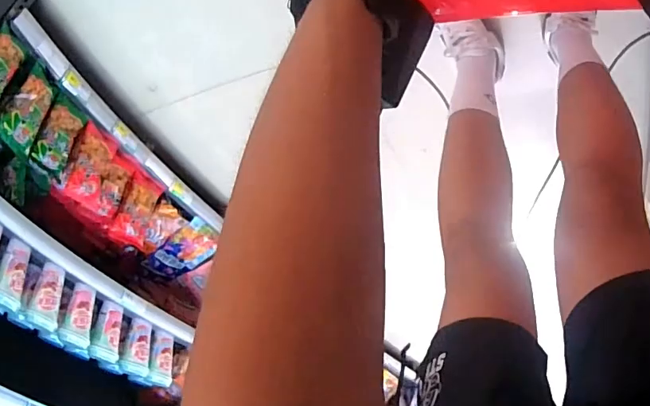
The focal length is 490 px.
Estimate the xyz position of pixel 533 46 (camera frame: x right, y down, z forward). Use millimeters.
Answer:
(377, -295, 819)

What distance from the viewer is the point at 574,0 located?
262mm

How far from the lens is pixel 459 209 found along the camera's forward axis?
67.3cm

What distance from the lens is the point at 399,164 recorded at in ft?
4.01

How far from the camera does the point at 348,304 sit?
0.17 meters

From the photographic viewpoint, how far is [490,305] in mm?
578

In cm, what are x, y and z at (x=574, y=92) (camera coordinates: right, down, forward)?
(34.0, -15.6, 60.4)

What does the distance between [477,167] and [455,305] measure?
218 mm

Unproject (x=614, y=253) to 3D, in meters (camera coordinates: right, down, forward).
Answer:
(0.267, 0.050, 0.398)

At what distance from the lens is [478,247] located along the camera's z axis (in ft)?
2.09

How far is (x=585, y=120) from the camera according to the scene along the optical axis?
0.54 metres

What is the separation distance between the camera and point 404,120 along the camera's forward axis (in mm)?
1233

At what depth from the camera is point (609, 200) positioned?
1.403ft
